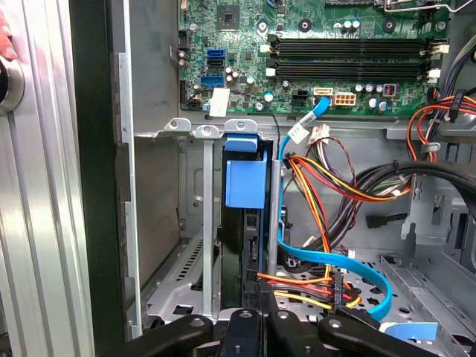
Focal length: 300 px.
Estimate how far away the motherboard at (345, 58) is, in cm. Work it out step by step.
Real span ~ 23.5 cm
Opposite edges: (177, 58), (440, 58)
Span in pixels = 440 - 177 = 263 px
Distance from the camera = focal length * real span / span in pixels = 300 * 23.5 / 263 = 26.8 cm
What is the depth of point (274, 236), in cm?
17.4
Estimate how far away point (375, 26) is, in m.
0.262
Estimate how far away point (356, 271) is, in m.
0.193
